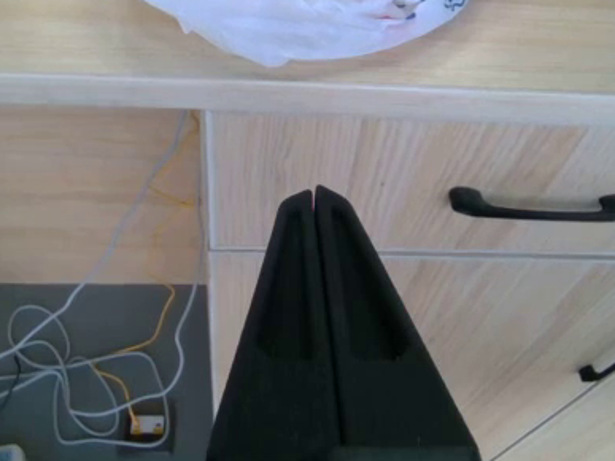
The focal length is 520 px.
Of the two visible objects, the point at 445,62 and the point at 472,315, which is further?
the point at 472,315

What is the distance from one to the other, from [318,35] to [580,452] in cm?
80.8

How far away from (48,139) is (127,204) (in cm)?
19.6

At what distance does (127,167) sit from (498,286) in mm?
711

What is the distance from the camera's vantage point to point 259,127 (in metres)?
0.30

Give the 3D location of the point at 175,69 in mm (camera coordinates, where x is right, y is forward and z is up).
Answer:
(-66, 261, 81)

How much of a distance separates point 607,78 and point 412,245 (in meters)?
0.16

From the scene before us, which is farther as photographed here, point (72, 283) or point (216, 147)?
point (72, 283)

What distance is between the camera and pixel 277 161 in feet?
1.04

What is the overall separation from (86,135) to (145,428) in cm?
58.0

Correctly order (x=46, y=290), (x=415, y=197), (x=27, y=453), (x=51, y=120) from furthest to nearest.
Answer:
(x=46, y=290) → (x=27, y=453) → (x=51, y=120) → (x=415, y=197)

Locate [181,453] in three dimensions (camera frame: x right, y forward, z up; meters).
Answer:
(-0.245, 1.021, -0.436)

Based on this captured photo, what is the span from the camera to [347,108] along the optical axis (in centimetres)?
28.0

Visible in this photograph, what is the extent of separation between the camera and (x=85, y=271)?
116.3 centimetres

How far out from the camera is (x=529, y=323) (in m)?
0.49

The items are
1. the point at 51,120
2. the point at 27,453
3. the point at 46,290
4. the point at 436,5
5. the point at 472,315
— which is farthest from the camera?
the point at 46,290

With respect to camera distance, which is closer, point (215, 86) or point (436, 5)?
point (215, 86)

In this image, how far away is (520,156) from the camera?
0.33m

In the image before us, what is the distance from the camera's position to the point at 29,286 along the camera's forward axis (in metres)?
1.18

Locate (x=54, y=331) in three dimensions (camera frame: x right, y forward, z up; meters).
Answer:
(-0.553, 1.127, -0.221)

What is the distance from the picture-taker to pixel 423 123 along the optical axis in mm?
300

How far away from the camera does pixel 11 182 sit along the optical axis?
0.94 m

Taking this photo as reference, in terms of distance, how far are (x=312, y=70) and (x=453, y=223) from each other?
15.9cm
